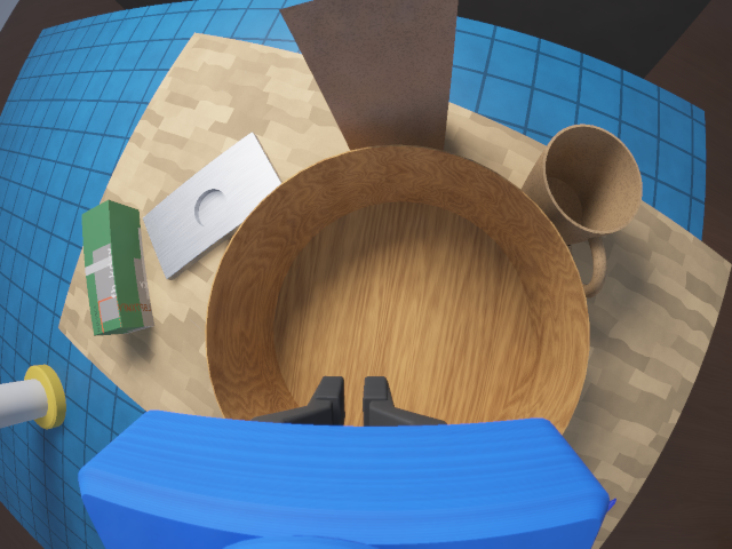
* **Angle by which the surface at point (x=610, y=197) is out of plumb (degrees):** 3
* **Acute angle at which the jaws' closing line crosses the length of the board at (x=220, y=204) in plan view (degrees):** 31
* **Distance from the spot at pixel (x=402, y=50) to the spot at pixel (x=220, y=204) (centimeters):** 25
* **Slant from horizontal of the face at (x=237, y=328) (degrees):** 84
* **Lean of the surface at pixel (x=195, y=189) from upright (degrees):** 89
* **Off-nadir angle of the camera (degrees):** 9
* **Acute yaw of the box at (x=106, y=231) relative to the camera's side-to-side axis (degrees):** 76
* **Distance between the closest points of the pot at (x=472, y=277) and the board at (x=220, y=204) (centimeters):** 5
